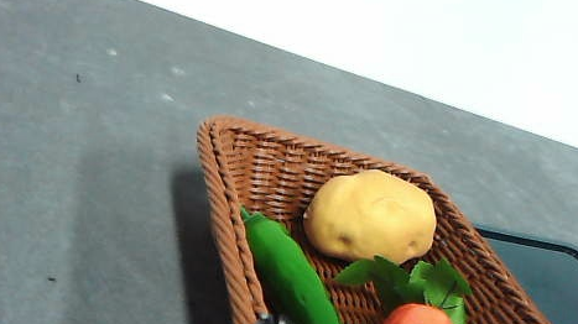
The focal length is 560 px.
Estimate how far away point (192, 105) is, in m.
0.523
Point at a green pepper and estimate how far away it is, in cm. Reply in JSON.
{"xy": [293, 286], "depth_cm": 29.4}
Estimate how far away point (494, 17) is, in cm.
84.1
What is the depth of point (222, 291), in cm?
32.8
